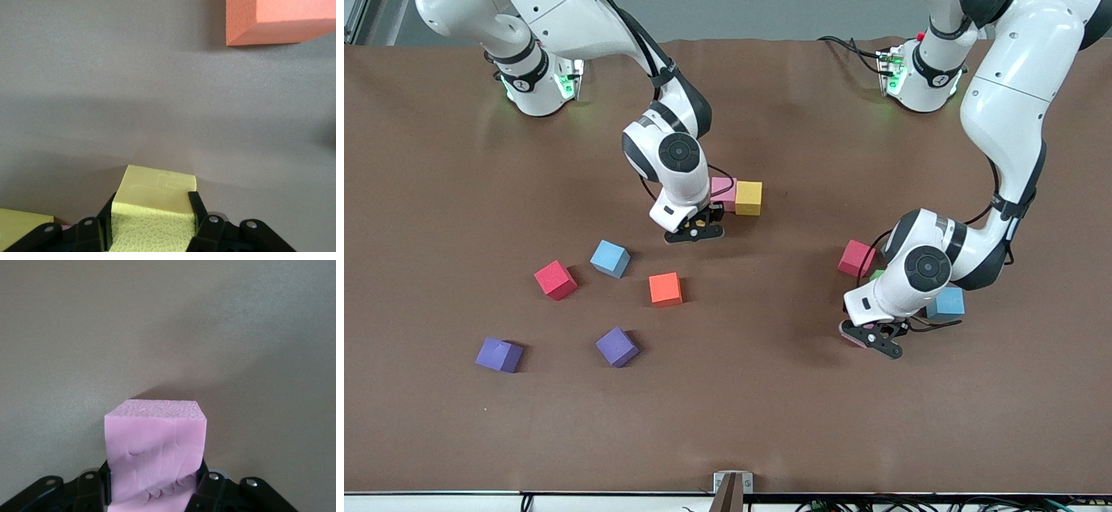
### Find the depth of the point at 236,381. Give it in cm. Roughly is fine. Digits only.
18

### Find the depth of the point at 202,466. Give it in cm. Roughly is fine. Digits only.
13

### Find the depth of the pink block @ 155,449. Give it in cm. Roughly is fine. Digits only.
12

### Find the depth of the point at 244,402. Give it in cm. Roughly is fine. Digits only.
18

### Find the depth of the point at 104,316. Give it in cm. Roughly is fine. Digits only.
17

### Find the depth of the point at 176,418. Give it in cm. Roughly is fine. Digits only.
12

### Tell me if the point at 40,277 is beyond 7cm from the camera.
Yep.

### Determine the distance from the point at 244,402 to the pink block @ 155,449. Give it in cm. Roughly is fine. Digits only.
10

